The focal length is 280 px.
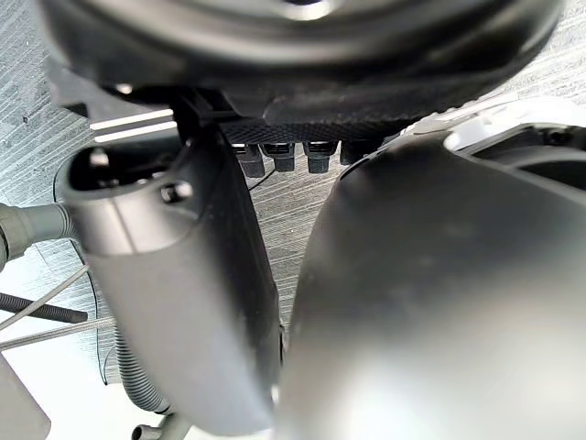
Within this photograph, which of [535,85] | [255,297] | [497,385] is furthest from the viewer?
[535,85]

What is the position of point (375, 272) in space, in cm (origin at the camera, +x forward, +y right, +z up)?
(6.4, 1.8, -1.2)

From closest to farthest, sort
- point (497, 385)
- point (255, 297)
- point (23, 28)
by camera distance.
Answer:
1. point (497, 385)
2. point (255, 297)
3. point (23, 28)

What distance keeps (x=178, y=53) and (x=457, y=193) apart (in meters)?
0.070

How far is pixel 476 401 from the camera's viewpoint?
4.2cm

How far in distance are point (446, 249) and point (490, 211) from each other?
0.015 metres

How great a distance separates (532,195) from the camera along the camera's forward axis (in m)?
0.063

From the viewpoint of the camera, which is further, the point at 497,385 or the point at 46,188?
the point at 46,188

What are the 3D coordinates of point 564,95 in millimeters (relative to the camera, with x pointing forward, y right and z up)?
(518, 510, 243)

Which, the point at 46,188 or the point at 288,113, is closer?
the point at 288,113

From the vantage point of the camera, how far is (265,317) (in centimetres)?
6.9

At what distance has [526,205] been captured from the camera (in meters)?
0.062

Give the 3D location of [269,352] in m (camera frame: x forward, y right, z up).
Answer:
(0.068, -0.007, -0.032)

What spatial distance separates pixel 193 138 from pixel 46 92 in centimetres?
107.2

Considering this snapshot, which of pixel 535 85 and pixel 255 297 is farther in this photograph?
pixel 535 85

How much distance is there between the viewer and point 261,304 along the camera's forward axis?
6.8 centimetres

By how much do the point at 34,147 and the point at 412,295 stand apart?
1174 mm

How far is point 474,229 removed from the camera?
0.063m

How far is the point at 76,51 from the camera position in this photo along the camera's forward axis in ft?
0.138

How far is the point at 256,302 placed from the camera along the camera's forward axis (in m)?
0.066

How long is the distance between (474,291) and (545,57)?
70.2cm

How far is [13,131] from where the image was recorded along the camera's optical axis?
0.833m
